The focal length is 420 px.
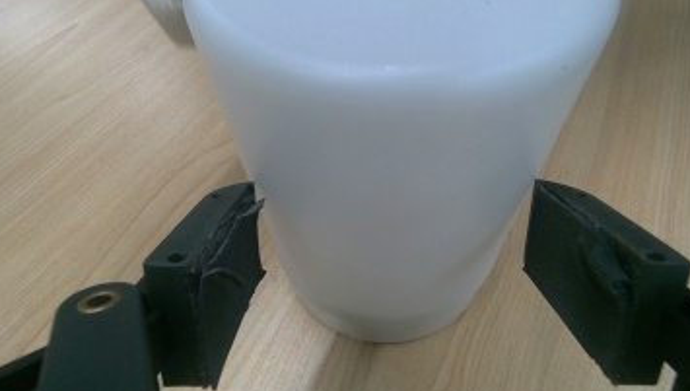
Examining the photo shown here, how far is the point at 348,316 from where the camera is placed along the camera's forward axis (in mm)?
145

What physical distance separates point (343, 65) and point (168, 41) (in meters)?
0.25

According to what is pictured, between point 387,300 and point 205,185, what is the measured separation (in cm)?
11.1

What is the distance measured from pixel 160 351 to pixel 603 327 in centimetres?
7.8

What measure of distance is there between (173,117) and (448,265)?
0.17 m

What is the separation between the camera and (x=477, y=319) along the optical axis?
159mm

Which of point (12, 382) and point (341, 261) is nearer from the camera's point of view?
point (12, 382)

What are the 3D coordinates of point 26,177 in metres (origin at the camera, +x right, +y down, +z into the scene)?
(-0.156, -0.009, 0.207)

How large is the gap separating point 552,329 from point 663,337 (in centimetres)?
9.4

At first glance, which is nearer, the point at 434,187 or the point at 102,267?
the point at 434,187

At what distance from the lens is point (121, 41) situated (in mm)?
266

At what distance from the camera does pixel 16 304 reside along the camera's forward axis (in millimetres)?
171

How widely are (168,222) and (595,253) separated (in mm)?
168

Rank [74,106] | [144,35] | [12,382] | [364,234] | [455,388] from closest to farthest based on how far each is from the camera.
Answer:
[12,382], [364,234], [455,388], [74,106], [144,35]

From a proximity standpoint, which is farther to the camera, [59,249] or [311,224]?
[59,249]

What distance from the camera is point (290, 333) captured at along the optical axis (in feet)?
0.53

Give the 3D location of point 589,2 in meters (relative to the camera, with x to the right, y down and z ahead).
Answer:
(0.035, -0.028, 0.059)

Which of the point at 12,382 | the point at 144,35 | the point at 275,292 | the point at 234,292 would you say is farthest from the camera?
the point at 144,35

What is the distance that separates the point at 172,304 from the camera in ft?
0.23

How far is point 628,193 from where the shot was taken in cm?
18.7

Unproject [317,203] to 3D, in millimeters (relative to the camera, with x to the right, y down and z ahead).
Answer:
(-6, 2, 100)

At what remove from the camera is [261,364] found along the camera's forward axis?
15.4cm

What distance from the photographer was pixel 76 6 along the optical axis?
0.29 meters
